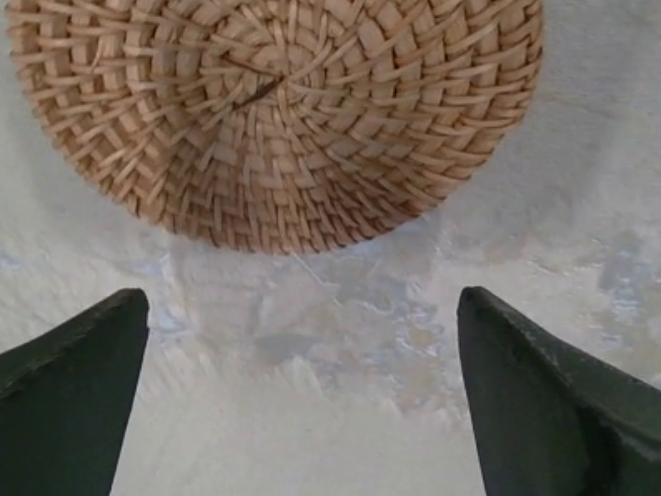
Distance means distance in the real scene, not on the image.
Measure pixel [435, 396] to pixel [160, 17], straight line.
148 mm
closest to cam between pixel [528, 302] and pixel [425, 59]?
Pixel [425, 59]
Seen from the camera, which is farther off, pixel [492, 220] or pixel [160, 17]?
Pixel [492, 220]
